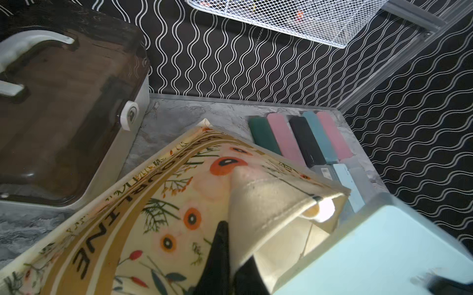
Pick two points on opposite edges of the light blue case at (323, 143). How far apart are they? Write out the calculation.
Actual size ~ 22.9 cm
Edges: (307, 111), (334, 163)
Size in the image = sqrt((334 - 307)**2 + (163 - 111)**2) = 59 px
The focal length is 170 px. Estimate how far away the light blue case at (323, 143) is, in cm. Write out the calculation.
Distance = focal length * actual size / size in the image = 170 * 22.9 / 59 = 66.0 cm
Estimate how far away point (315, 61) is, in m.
0.60
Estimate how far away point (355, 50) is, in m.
0.60
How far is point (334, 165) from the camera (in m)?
0.62
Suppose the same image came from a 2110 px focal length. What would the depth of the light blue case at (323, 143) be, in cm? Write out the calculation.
Distance = focal length * actual size / size in the image = 2110 * 22.9 / 59 = 819.0 cm
